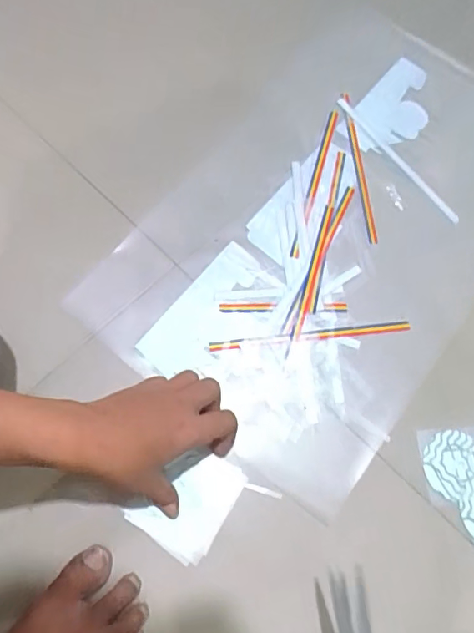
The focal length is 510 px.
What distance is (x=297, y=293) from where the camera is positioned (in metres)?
0.568

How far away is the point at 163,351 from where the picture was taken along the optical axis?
0.537 meters

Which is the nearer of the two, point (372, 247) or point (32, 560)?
point (32, 560)

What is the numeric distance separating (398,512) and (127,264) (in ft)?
1.262

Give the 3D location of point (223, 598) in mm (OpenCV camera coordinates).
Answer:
(-13, 257, 463)

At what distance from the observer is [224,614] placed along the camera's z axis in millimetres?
459

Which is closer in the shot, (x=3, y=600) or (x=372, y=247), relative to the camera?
(x=3, y=600)

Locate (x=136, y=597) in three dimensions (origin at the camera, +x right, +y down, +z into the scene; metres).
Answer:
(-0.089, 0.249, 0.450)

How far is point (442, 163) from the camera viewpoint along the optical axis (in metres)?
0.645

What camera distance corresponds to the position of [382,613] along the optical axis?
0.462 m

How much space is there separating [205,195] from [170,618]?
0.433m

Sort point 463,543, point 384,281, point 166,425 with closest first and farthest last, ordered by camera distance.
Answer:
point 166,425
point 463,543
point 384,281

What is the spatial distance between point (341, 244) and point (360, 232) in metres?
0.029

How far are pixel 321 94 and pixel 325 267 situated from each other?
1.181ft

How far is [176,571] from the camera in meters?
0.468

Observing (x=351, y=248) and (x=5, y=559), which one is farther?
(x=351, y=248)

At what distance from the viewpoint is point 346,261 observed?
58.6 cm

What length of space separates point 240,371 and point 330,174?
0.276 metres

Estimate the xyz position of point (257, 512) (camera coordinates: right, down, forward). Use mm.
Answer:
(20, 189, 490)

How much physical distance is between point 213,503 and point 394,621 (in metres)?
0.194

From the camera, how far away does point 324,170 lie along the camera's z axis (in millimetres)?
629

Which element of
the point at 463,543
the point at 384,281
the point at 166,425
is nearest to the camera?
the point at 166,425

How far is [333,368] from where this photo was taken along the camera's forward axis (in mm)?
540
